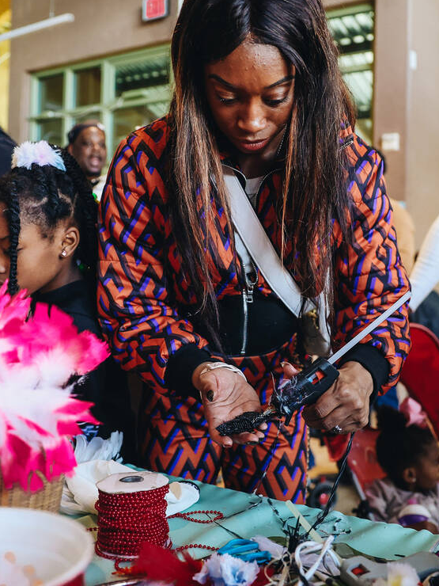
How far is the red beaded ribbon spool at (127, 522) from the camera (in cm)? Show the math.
Endpoints: (132, 492), (132, 560)
Real size ≈ 7.5 cm
Apparent size = 560 − 492 = 68 px
Focal length ≈ 650 px
Distance = focal length × real size / apparent size = 650 × 7.5 / 68 = 71.7 cm
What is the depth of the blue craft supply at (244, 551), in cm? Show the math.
Endpoints: (221, 546), (271, 560)
Real size ≈ 5.7 cm
Apparent size = √((271 − 221)² + (560 − 546)²) = 52 px
Distance = focal length × real size / apparent size = 650 × 5.7 / 52 = 71.2 cm
